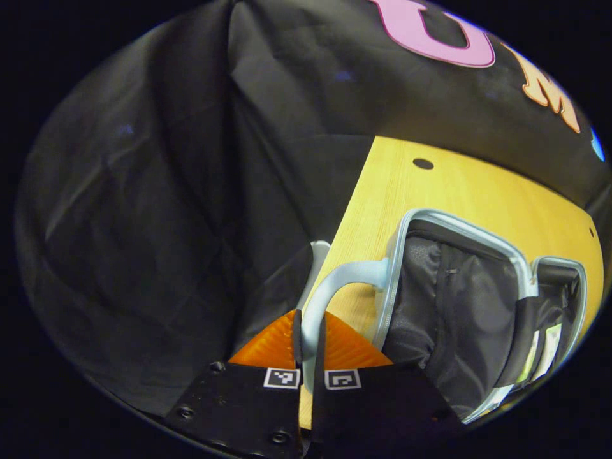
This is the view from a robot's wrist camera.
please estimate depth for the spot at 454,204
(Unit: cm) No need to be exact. roughly 33 cm
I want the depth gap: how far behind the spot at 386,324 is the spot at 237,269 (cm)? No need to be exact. roughly 46 cm
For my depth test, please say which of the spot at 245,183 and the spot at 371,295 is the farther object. the spot at 245,183
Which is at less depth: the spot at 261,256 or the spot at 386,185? the spot at 386,185
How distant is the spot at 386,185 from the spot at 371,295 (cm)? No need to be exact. roughly 26 cm
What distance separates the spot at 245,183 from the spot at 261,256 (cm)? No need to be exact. roughly 30 cm
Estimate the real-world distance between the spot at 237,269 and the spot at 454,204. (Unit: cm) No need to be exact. roughly 62 cm
